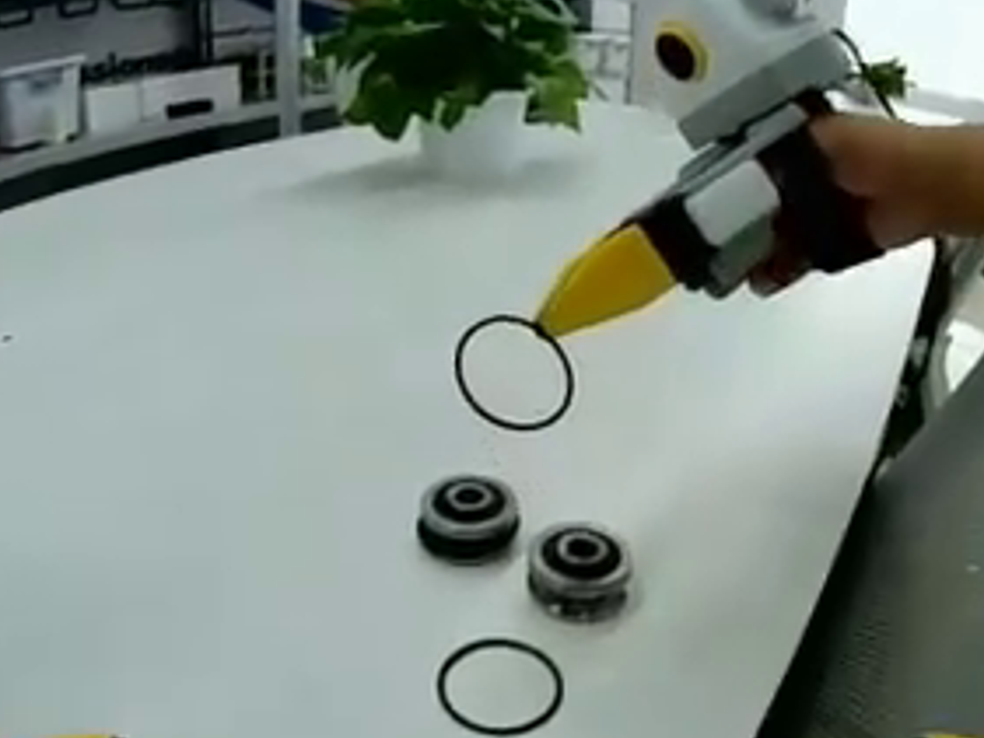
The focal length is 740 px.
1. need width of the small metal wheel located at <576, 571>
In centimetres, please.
Somewhere near 4 cm.
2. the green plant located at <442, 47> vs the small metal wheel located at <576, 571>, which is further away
The green plant is the farther one.
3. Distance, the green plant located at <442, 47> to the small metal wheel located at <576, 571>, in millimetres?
roughly 781 mm
